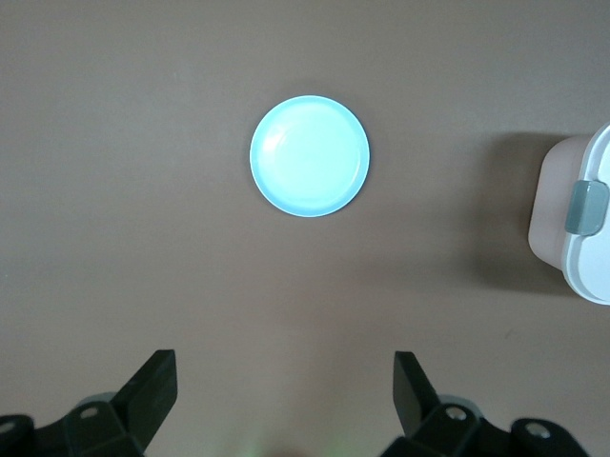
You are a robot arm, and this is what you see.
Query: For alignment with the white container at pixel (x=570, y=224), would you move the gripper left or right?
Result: right
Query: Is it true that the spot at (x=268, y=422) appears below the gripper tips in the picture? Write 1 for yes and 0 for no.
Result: 1
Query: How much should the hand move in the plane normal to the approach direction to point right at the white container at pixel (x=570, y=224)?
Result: 33.1 centimetres right / 4.7 centimetres up
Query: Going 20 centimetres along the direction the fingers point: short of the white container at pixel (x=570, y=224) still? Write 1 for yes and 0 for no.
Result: 1
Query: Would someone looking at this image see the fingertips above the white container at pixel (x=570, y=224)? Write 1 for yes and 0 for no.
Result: 0
